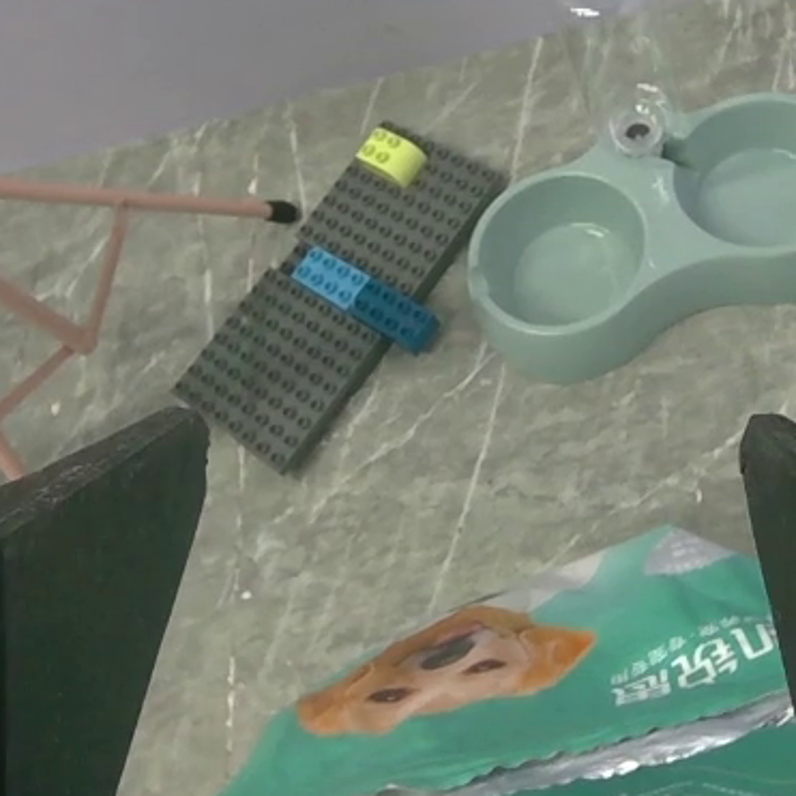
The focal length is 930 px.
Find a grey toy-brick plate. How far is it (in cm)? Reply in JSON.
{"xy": [275, 376], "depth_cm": 72.0}
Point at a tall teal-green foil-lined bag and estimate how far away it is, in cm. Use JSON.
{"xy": [597, 676], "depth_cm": 30.6}
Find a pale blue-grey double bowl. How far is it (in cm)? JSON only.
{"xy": [623, 243], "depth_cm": 69.0}
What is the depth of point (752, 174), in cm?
69.2
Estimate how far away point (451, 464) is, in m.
0.672
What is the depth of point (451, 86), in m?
0.824
